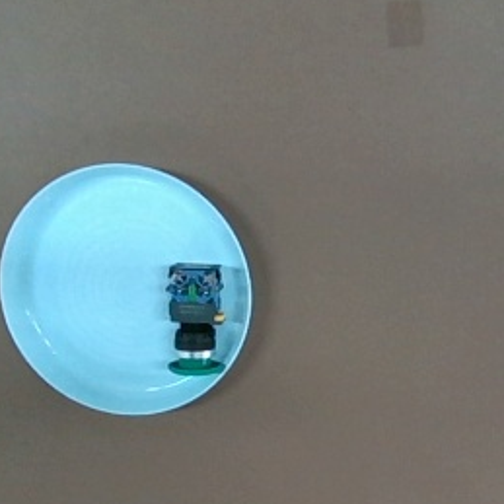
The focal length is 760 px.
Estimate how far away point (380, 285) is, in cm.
55.2
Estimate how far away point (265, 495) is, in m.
0.595
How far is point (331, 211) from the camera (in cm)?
54.1
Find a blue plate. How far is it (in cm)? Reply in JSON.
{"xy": [90, 252], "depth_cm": 55.6}
